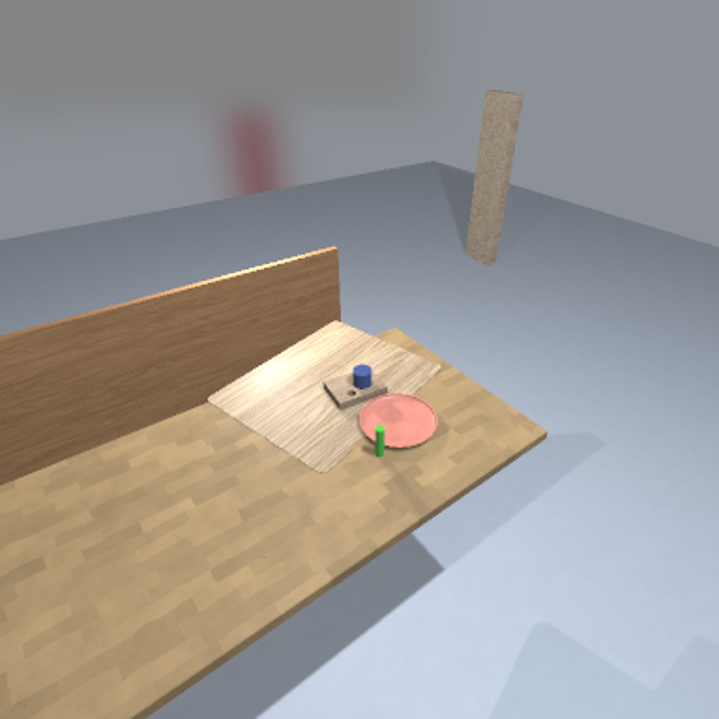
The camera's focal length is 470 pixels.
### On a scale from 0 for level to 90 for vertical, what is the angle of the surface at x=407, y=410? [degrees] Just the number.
2

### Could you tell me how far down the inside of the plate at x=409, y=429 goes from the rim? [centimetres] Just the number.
1.1

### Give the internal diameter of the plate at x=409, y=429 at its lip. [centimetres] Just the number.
17.6

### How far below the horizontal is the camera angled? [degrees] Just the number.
36

